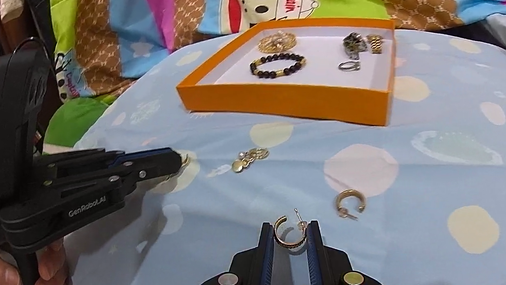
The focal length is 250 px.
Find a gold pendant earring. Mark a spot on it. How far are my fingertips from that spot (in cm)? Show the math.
Where the fingertips would meet: at (292, 239), depth ≈ 12.9 cm
Gold pendant earring: at (248, 158), depth ≈ 19.1 cm
Ahead = object depth - fingertip depth = 19.1 - 12.9 = 6.2 cm
Right of the fingertips ≈ -3.3 cm
Down from the fingertips ≈ -4.5 cm
Straight-line distance = √(ahead² + right² + down²) = √(6.2² + (-3.3)² + (-4.5)²) = 8.3 cm
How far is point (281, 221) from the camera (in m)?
0.148
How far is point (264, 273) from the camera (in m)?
0.085
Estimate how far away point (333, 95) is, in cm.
18.5
